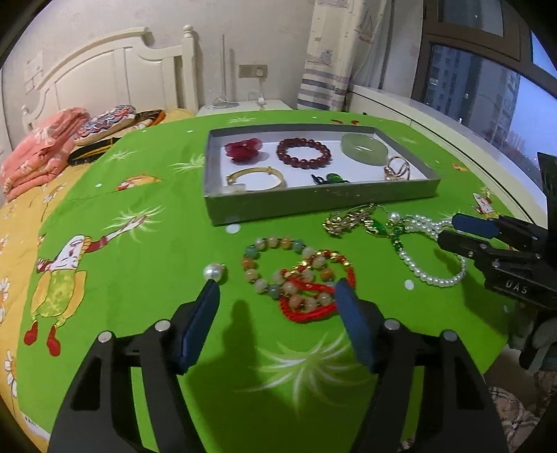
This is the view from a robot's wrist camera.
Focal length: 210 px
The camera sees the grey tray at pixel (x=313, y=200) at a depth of 0.194 meters.
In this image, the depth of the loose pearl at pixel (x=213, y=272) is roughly 0.146 meters.
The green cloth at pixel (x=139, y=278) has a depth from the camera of 0.145 meters.
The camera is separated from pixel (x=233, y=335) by 0.123 meters.
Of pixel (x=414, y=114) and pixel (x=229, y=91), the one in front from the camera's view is pixel (x=414, y=114).
